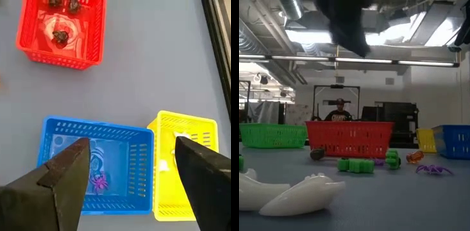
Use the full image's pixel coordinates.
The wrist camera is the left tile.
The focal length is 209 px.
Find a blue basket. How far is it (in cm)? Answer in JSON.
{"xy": [101, 147], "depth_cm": 32.6}
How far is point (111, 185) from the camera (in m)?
0.318
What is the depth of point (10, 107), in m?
0.295
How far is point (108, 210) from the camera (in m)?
0.255
